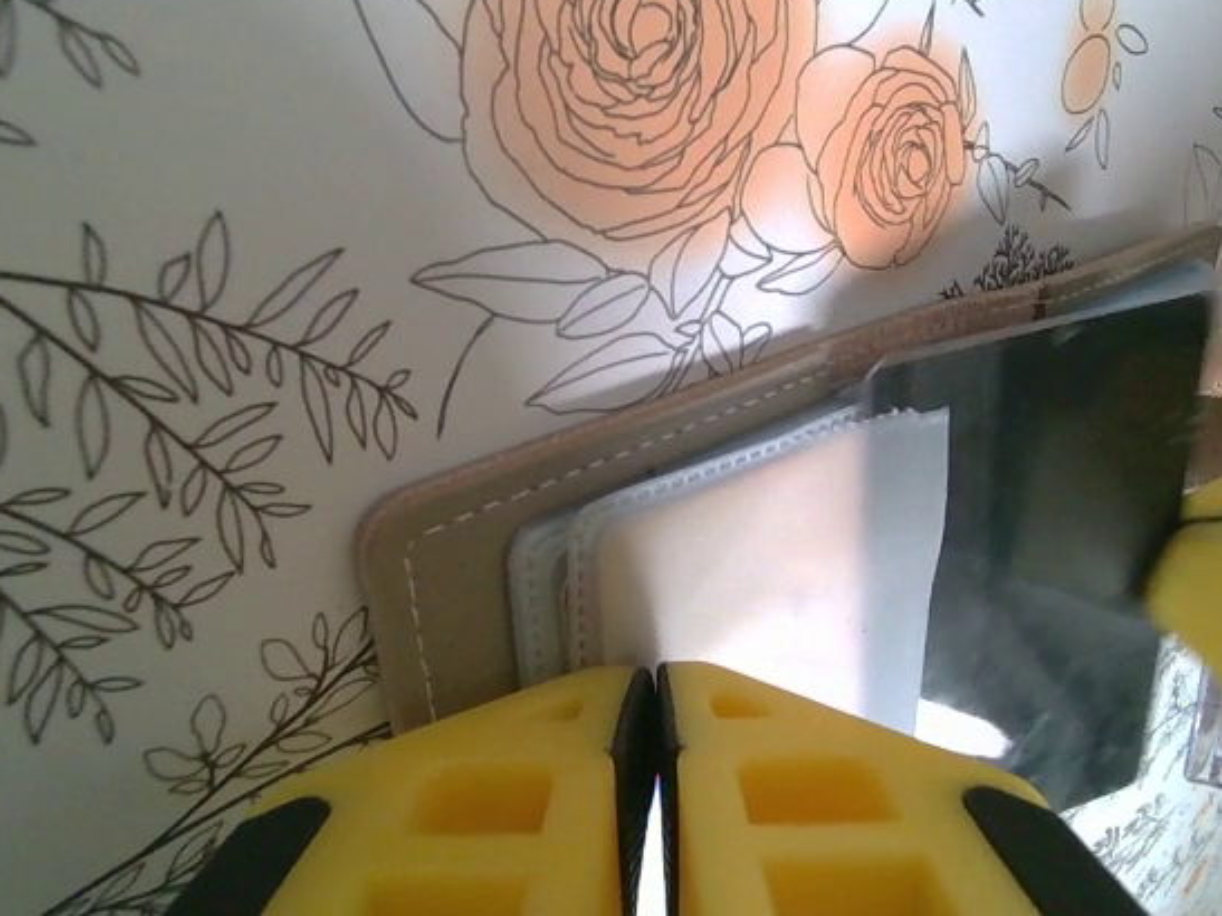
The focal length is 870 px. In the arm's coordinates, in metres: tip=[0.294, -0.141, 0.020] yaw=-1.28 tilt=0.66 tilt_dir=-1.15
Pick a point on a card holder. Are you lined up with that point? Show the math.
Card holder: pixel (432, 546)
Spot straight below the gripper: (593, 655)
Offset right in the image ≈ -0.018 m
Offset up in the image ≈ 0.023 m
Image right, in the arm's axes = (cos(yaw), sin(yaw)) = (cos(-1.28), sin(-1.28)) = (0.287, -0.958)
Image up, in the arm's axes = (-sin(yaw), cos(yaw)) = (0.958, 0.287)
Move = offset right · image right + offset up · image up = -0.018 · (0.287, -0.958) + 0.023 · (0.958, 0.287) = (0.017, 0.024) m
New position = tip + move = (0.294, -0.141) + (0.017, 0.024) = (0.311, -0.117) m
Length of the move = √(0.017² + 0.024²) = 0.029 m
Lined up (within 0.02 m)? 0.029 ≥ 0.02, so no
